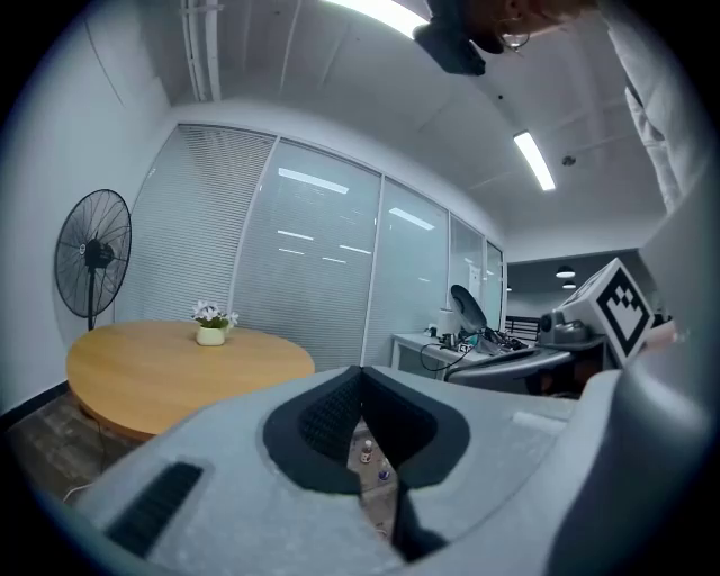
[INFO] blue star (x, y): Not in view.
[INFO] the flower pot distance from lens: 0.58 m.
